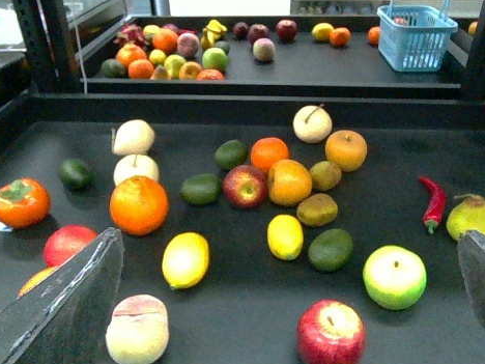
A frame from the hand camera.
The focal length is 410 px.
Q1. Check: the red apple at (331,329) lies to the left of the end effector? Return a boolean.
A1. false

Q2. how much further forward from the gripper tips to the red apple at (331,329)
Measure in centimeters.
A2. 24.2

